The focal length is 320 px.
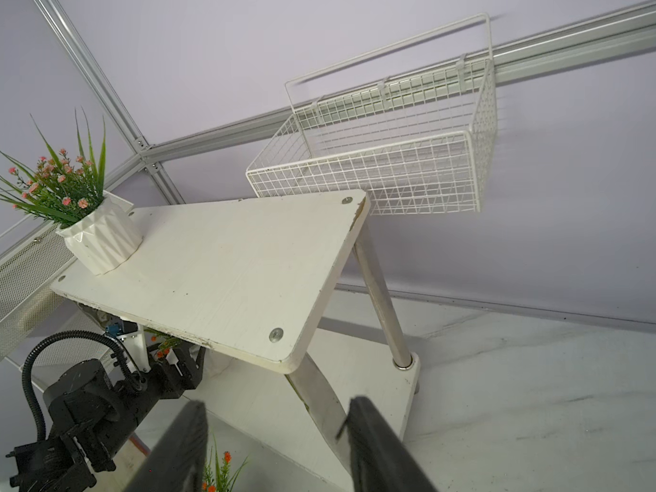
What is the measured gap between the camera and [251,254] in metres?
0.34

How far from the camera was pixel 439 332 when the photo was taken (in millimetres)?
613

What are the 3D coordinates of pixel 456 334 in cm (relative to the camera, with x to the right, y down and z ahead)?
(21.1, 14.0, 60.1)

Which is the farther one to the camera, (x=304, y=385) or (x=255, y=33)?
(x=255, y=33)

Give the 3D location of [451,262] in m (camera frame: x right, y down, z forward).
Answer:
(0.212, 0.026, 0.618)

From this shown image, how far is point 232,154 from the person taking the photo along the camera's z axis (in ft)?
2.12

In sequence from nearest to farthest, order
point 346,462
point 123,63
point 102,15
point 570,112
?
point 346,462, point 570,112, point 102,15, point 123,63

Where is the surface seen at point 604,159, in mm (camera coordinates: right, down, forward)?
(313, -94, 428)

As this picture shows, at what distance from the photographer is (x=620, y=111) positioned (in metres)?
0.39

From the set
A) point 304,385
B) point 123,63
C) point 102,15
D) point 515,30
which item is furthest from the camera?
point 123,63

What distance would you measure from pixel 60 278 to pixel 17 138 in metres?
0.32

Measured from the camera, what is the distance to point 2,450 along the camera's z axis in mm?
552

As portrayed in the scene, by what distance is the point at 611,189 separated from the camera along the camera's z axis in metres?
0.45

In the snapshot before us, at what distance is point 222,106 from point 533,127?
1.568 feet

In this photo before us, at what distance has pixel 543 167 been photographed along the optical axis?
455 mm

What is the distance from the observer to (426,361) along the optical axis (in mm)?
581

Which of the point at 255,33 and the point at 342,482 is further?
the point at 255,33

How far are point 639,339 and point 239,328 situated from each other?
0.56m

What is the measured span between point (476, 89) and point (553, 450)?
41.9 cm

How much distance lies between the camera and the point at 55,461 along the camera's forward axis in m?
0.35

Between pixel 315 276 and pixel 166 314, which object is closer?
pixel 315 276

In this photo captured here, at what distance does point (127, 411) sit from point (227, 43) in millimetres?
541

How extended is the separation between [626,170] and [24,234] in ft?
3.15
